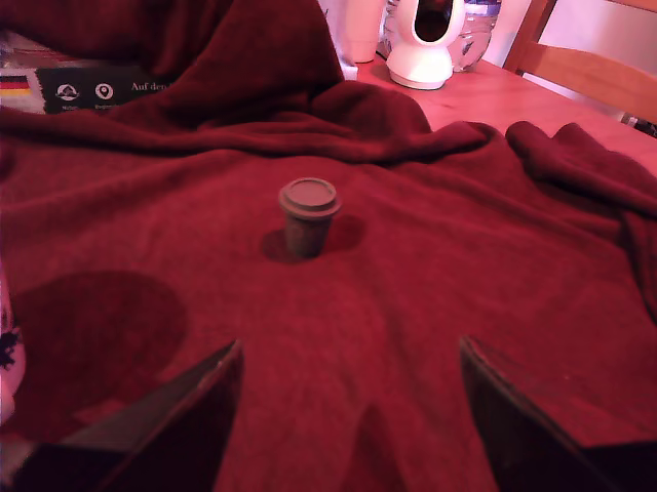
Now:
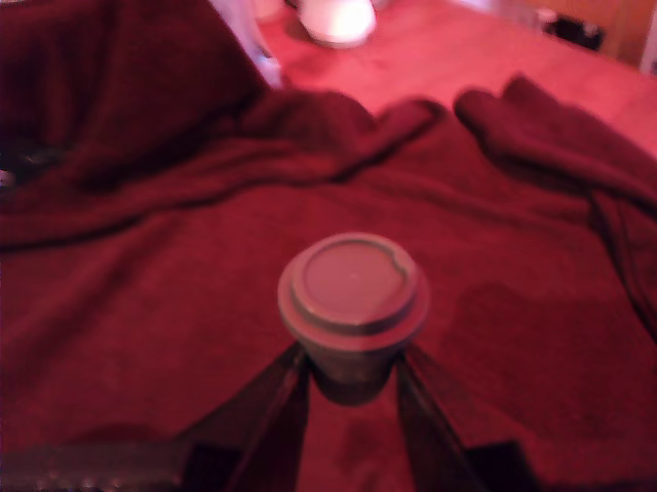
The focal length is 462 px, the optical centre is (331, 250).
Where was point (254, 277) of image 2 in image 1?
hidden
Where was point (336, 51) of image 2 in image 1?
[411, 90]
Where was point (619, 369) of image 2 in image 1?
[622, 353]
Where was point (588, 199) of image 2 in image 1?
[620, 220]
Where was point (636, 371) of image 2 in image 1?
[641, 359]
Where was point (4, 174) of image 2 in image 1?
[111, 90]
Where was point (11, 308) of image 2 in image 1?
[81, 180]
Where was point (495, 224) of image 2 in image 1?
[523, 223]
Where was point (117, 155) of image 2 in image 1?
[205, 95]
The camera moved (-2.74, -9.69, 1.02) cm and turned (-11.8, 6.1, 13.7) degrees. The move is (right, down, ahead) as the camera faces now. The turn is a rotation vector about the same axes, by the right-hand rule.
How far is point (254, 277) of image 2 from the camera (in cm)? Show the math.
In image 1: hidden, so can't triangulate
Depth: about 29.1 cm
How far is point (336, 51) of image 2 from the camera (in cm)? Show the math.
In image 1: (411, 90)
Lens distortion: small
With the camera's turn undone = (411, 90) rotated by (11.8, -6.1, -13.7) degrees = (311, -34)
Parallax in y = -34 - 51 = -85 px
Pixels from centre = -34 - 250 = -284 px
Depth = (focal length * move down - pixels from centre * move ahead) / parallax = (462 * (-9.69) - (-284) * 1.02) / (-85) = (-4476.78 - (-289.68)) / (-85) = -4187.1 / (-85) = 49.3 cm
